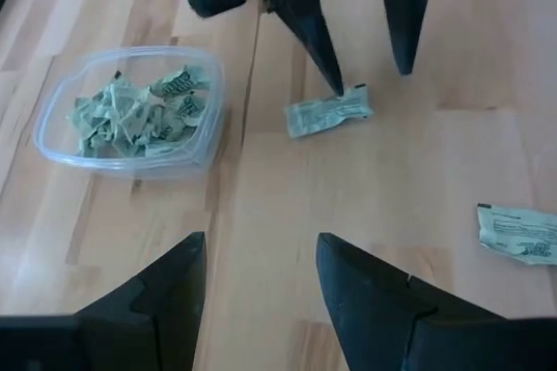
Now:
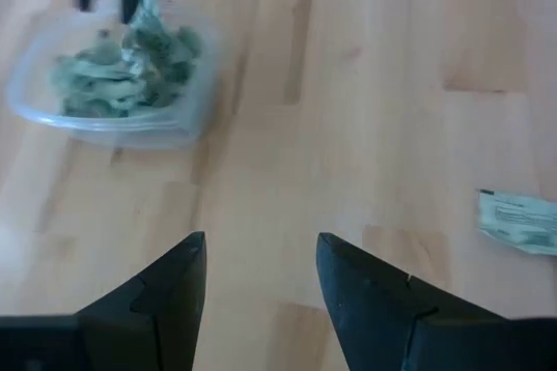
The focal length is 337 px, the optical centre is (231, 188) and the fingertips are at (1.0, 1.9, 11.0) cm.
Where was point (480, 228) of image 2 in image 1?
[480, 241]
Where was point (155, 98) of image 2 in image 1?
[168, 132]
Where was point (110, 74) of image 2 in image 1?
[125, 113]
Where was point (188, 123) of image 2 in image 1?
[200, 156]
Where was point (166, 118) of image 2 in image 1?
[179, 152]
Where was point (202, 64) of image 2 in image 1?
[210, 99]
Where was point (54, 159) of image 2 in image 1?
[78, 195]
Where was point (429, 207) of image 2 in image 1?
[431, 224]
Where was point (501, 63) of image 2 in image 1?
[491, 82]
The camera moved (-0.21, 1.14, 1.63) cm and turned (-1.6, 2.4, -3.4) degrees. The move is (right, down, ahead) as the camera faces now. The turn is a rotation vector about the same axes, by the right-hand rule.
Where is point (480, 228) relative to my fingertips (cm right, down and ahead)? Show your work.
Same point in image 1: (480, 241)
Lens distortion: small
Without the rotation = (480, 241) rotated by (1.6, -2.4, 3.4) degrees = (455, 244)
Parallax in x = 455 - 480 = -25 px
Pixels from centre = 455 - 231 = 224 px
Depth = (focal length * move right - pixels from centre * move ahead) / parallax = (337 * (-0.21) - 224 * 1.63) / (-25) = (-70.77 - 365.12) / (-25) = -435.89 / (-25) = 17.4 cm
Right of the camera = (x - centre x) * depth / focal length = (480 - 231) * 17.4 / 337 = 12.9 cm
Down from the camera = (y - centre y) * depth / focal length = (228 - 188) * 17.4 / 337 = 2.1 cm
From the fingertips = (right, down, depth) - fingertips = (12.9, 2.1, 17.4) - (1.0, 1.9, 11.0) = (11.9, 0.2, 6.4) cm
Between the fingers? no
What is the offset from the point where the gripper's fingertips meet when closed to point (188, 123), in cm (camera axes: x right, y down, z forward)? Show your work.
Same point in image 1: (200, 156)
Lens distortion: small
Without the rotation = (200, 156) rotated by (1.6, -2.4, 3.4) degrees = (188, 144)
Parallax in y = 144 - 123 = 21 px
Pixels from centre = 144 - 188 = -44 px
Depth = (focal length * move down - pixels from centre * move ahead) / parallax = (337 * 1.14 - (-44) * 1.63) / 21 = (384.18 - (-71.72)) / 21 = 455.9 / 21 = 21.7 cm
Right of the camera = (x - centre x) * depth / focal length = (188 - 231) * 21.7 / 337 = -2.8 cm
Down from the camera = (y - centre y) * depth / focal length = (123 - 188) * 21.7 / 337 = -4.2 cm
From the fingertips = (right, down, depth) - fingertips = (-2.8, -4.2, 21.7) - (1.0, 1.9, 11.0) = (-3.8, -6.1, 10.7) cm
Between the fingers? no
